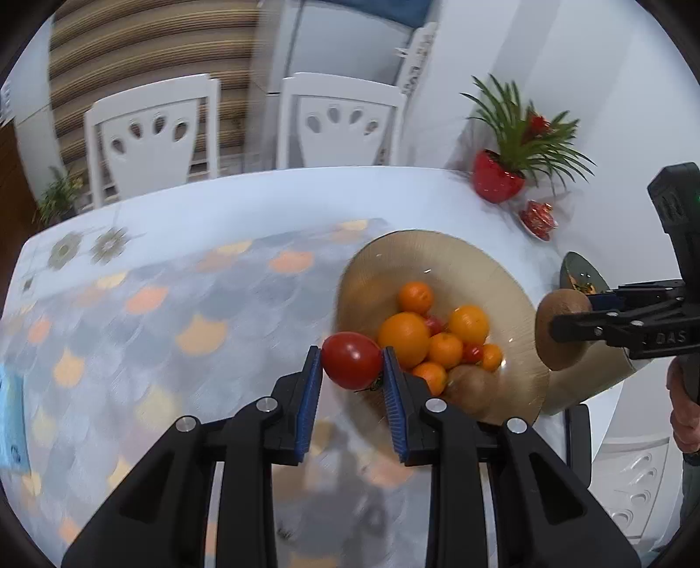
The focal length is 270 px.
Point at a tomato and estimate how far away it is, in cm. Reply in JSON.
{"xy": [351, 365], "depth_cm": 11.2}
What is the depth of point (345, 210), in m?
0.45
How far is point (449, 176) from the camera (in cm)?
66.3
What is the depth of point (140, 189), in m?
0.50
